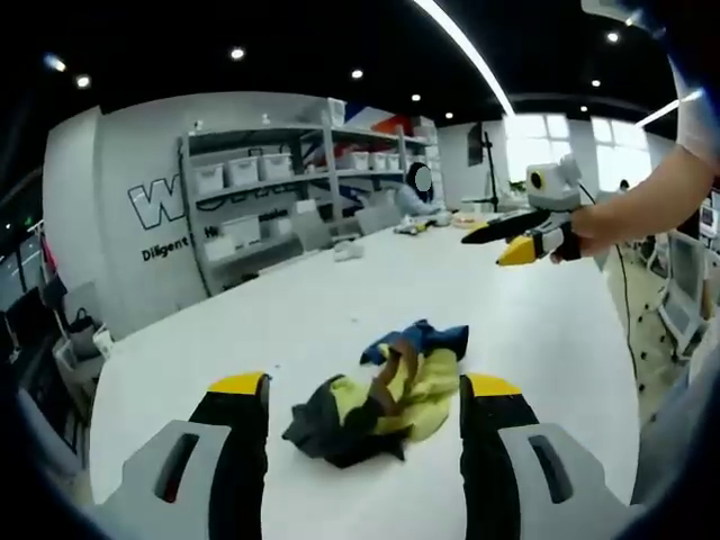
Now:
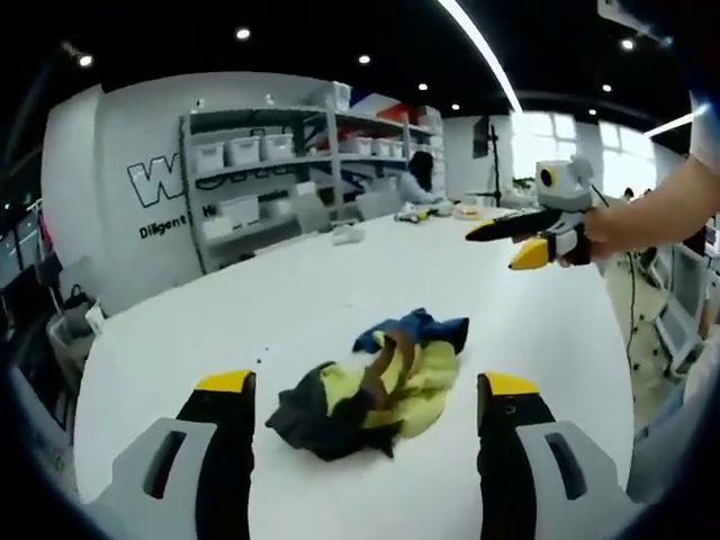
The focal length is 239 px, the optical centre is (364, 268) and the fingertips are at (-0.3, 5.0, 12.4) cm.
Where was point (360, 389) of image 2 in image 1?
[368, 398]
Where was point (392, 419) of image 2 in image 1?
[401, 424]
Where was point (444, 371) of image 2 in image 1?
[448, 377]
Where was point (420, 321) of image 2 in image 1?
[422, 331]
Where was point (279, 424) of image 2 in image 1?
[295, 436]
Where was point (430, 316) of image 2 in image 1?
[431, 327]
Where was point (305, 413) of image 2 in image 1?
[318, 424]
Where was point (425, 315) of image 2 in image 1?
[427, 326]
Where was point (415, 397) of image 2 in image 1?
[422, 403]
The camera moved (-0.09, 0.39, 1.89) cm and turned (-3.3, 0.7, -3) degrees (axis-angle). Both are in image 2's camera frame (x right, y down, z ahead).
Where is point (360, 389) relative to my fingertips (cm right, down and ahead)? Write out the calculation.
In image 1: (368, 398)
Lens distortion: too large to triangulate
Depth: about 18.3 cm
Right of the camera: about -0.3 cm
Down from the camera: about 10.2 cm
Offset = (right, down, depth) - fingertips = (-0.3, 10.2, 18.3) - (-0.3, 5.0, 12.4) = (0.0, 5.2, 5.9) cm
If I closed now, would that point be between the fingertips? no
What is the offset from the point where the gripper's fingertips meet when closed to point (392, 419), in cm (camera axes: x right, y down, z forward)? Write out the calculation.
In image 1: (401, 424)
Lens distortion: too large to triangulate
Depth: about 22.7 cm
Right of the camera: about 3.1 cm
Down from the camera: about 16.8 cm
Offset = (right, down, depth) - fingertips = (3.1, 16.8, 22.7) - (-0.3, 5.0, 12.4) = (3.4, 11.8, 10.3) cm
If I closed now, would that point be between the fingertips? no
